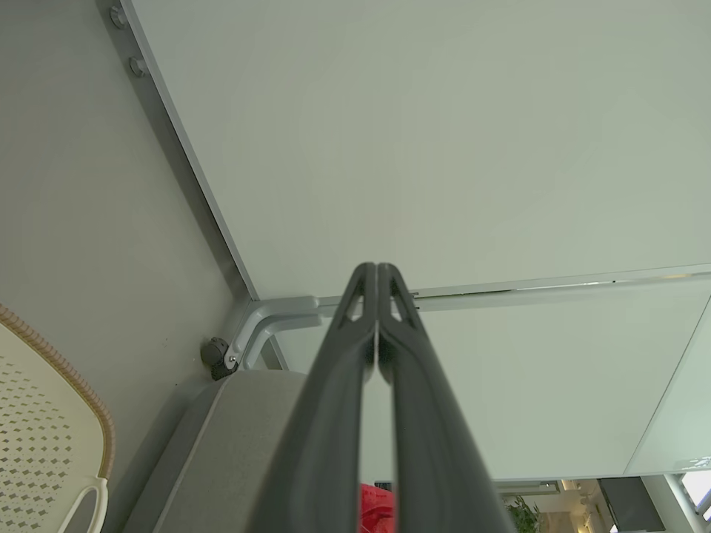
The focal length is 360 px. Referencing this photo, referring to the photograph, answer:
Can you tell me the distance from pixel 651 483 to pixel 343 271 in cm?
455.7

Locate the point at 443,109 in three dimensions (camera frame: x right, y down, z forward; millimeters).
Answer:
(164, -291, 655)

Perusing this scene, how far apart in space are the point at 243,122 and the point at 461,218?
49.5 cm

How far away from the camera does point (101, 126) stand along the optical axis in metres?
0.639

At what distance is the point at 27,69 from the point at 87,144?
130 mm

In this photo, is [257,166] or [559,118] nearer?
[559,118]

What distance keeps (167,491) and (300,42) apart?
0.772m

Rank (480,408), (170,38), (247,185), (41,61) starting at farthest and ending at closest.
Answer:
(480,408), (247,185), (170,38), (41,61)

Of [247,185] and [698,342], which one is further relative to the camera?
[698,342]

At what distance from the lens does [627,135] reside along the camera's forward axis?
0.646m

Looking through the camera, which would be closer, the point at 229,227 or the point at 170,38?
the point at 170,38

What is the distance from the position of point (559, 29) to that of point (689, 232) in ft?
1.792

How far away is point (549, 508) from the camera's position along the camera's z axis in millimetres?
4246

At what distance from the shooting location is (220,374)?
876 millimetres

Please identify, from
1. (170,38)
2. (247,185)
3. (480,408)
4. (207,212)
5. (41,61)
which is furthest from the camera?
(480,408)

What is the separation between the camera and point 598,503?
13.657 ft

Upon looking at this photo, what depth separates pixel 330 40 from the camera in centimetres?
60.8

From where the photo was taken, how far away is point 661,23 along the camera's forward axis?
53.2 centimetres

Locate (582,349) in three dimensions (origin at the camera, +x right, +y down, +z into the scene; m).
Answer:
(0.640, 0.235, 0.996)

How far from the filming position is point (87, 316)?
58.8 cm

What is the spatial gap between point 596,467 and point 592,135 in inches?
53.25

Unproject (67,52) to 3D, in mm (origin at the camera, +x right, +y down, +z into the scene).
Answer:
(-475, -352, 576)

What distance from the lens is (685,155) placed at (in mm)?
655
